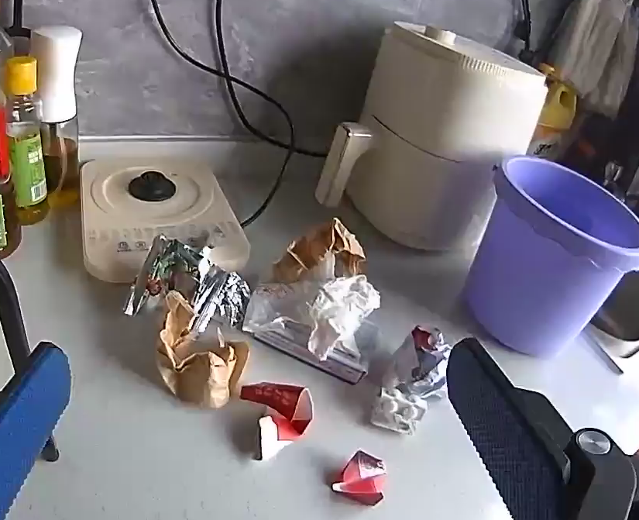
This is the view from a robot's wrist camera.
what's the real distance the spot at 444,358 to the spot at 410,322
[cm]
That's roughly 10.7 cm.
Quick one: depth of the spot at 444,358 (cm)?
I'd estimate 39.6 cm.
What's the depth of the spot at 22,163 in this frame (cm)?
41.8 cm, roughly.
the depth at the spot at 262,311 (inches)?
Its depth is about 16.6 in.
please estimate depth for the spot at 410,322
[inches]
19.7 in.
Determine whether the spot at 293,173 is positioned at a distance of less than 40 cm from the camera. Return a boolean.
false
